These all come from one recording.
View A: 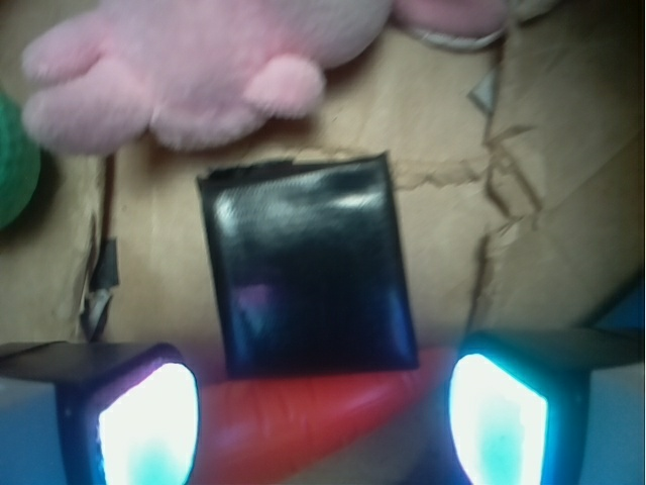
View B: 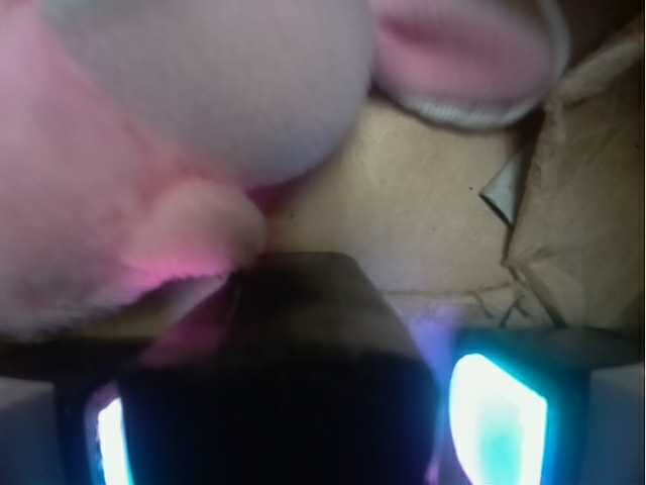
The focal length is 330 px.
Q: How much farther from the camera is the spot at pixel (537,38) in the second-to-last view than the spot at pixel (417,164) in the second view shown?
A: 20 mm
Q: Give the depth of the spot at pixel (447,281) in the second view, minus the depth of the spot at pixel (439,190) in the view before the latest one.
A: -20 mm
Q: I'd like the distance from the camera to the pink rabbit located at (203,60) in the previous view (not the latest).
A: 60 mm
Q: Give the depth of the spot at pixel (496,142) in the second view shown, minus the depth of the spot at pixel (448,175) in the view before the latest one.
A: -23 mm
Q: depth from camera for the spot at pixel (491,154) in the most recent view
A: 61 mm
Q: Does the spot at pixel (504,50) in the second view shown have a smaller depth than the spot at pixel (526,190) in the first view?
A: yes
